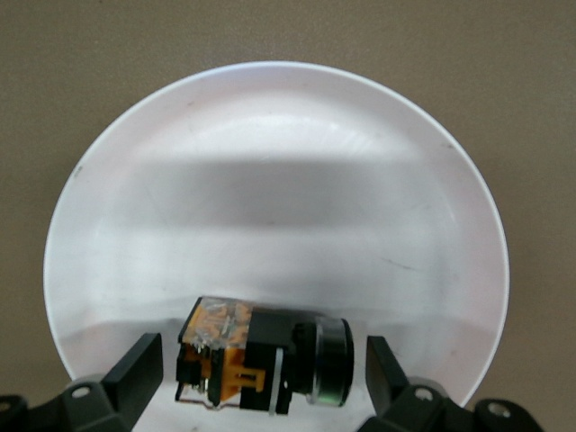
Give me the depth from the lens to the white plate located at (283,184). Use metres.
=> 0.146 m.
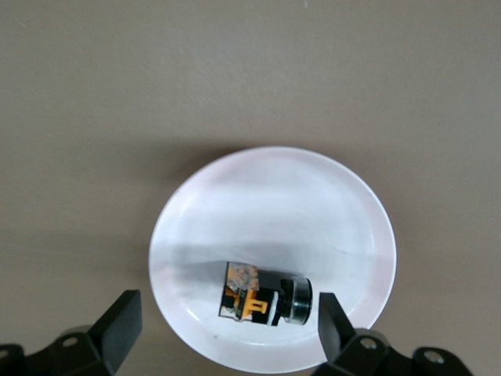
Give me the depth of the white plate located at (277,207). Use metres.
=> 0.234 m.
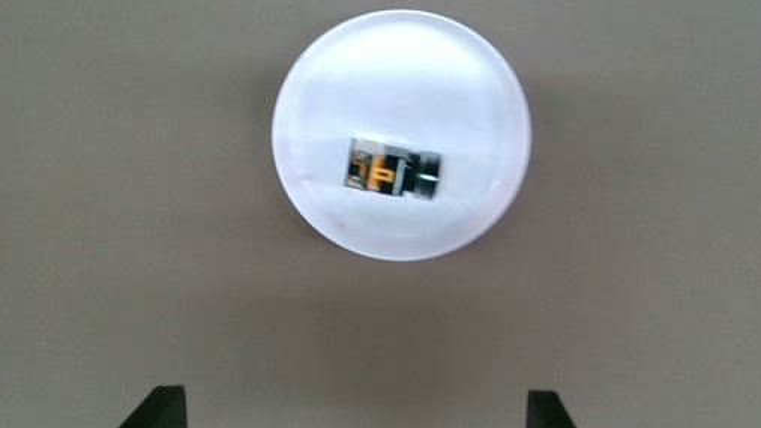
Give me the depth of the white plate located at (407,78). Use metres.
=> 0.422 m.
